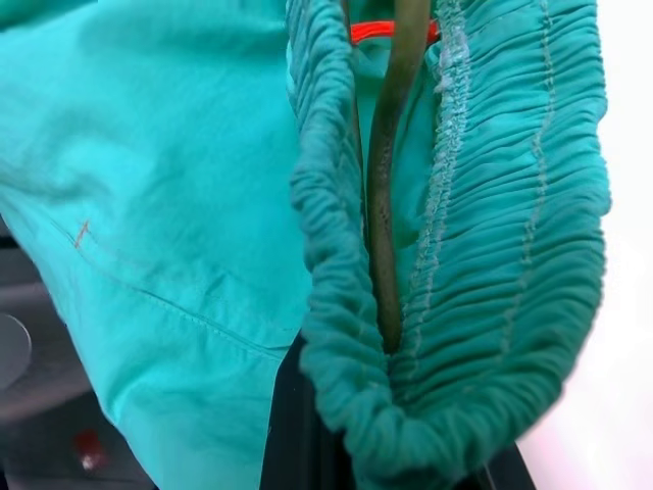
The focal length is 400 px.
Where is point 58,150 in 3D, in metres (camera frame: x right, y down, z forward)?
(-0.079, -0.028, 0.119)

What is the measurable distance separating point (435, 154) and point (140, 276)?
86mm

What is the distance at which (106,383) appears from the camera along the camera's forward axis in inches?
4.60

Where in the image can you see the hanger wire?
(385, 154)

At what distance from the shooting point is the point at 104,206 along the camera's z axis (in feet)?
0.382

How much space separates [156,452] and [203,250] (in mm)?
56

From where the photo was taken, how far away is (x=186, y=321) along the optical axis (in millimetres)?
112

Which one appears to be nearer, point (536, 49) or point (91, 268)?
point (536, 49)

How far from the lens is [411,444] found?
6.1cm

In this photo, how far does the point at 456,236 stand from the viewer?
0.265 feet

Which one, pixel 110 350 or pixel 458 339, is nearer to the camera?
pixel 458 339

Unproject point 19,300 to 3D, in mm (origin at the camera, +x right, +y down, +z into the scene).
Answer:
(-207, 38, 273)

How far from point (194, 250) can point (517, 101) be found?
0.286 ft

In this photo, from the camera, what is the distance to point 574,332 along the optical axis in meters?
0.066

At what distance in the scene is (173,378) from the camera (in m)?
0.112

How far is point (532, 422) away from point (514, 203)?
0.128 ft

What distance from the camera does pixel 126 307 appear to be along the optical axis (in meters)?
0.116

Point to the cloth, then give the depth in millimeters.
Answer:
(480, 204), 81 millimeters

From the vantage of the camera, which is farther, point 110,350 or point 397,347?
point 110,350
